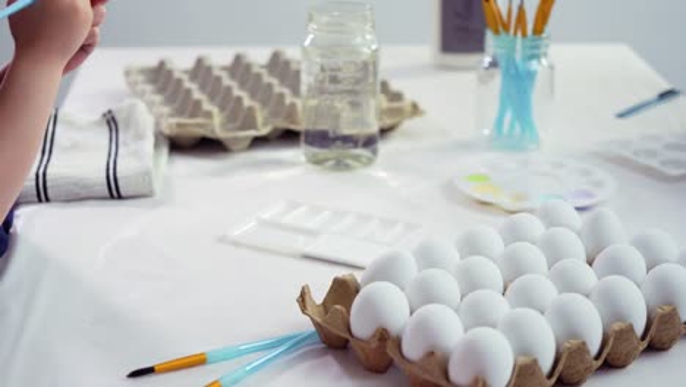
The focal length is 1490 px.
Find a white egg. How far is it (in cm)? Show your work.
Pixel: (529, 336)
Edge pixels: (509, 312), (553, 362)
Span in pixels = √((553 - 509)² + (362 - 312)²) = 67 px
True span ≈ 4.8 cm
Distance = focal length · true span / span in pixels = 1490 · 4.8 / 67 = 106.7 cm
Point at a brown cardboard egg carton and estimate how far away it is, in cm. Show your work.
Pixel: (239, 98)
Edge pixels: (131, 90), (421, 110)
Span in pixels = √((421 - 131)² + (110 - 90)²) = 291 px
True span ≈ 31.8 cm
Distance = focal length · true span / span in pixels = 1490 · 31.8 / 291 = 162.8 cm
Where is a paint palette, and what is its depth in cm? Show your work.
Pixel: (323, 233)
Edge pixels: (230, 230), (419, 236)
Span in pixels = √((419 - 230)² + (236 - 230)²) = 189 px
True span ≈ 17.3 cm
Distance = focal length · true span / span in pixels = 1490 · 17.3 / 189 = 136.4 cm
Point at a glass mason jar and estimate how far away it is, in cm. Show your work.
Pixel: (515, 93)
Edge pixels: (512, 150), (518, 38)
Span in pixels = √((518 - 512)² + (150 - 38)²) = 112 px
True span ≈ 11.9 cm
Distance = focal length · true span / span in pixels = 1490 · 11.9 / 112 = 158.3 cm
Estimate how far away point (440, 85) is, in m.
1.841
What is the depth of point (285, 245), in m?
1.332
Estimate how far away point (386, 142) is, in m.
1.620
